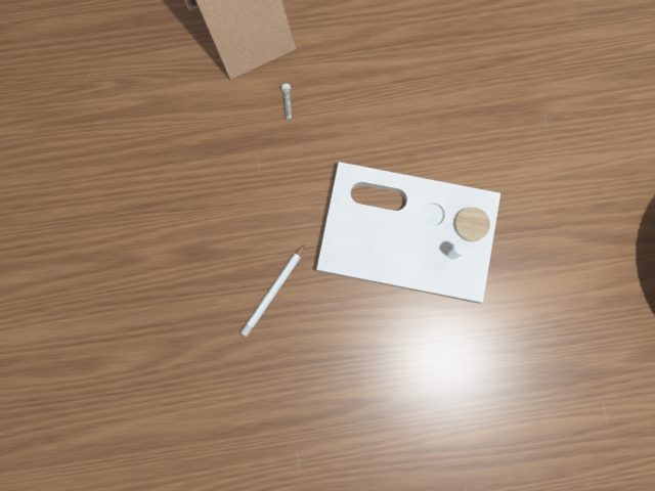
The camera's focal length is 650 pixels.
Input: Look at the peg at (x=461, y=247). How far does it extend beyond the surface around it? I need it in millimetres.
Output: 39
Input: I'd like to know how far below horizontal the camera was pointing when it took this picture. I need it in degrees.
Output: 81
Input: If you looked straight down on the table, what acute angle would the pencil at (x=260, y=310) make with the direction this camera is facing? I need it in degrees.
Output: 34
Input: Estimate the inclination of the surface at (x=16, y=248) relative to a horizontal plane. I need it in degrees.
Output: 0
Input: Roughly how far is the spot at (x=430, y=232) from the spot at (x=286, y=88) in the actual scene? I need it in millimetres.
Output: 210
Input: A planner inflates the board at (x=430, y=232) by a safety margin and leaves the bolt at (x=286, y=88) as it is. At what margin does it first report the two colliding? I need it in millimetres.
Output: 69
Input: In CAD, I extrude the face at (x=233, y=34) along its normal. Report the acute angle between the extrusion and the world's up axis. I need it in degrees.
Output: 66
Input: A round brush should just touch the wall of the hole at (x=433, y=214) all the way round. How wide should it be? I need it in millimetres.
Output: 23
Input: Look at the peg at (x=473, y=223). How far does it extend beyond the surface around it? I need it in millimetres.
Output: 8
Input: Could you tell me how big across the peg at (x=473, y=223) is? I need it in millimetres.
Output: 33
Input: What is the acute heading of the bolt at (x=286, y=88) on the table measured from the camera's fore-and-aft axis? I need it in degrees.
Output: 6
